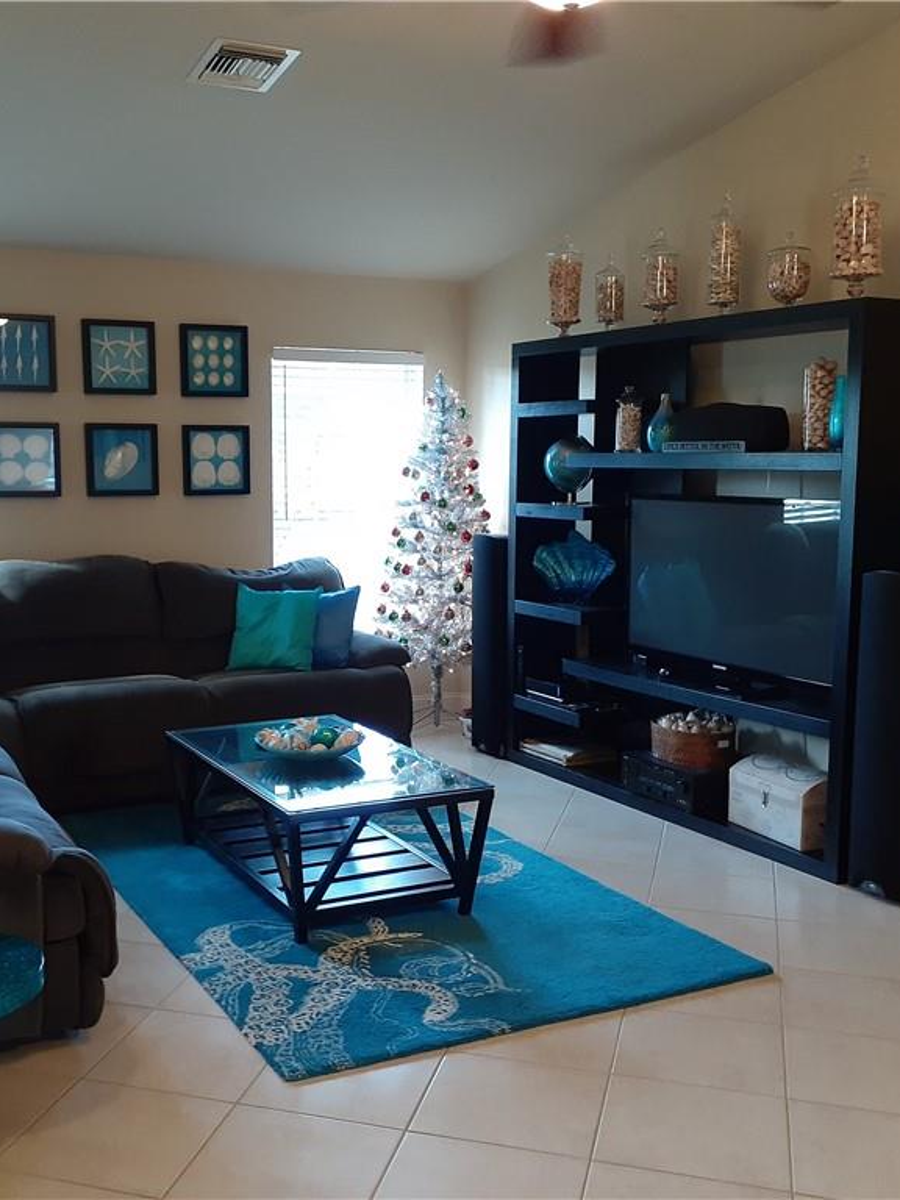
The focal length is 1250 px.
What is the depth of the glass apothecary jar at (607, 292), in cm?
563.9
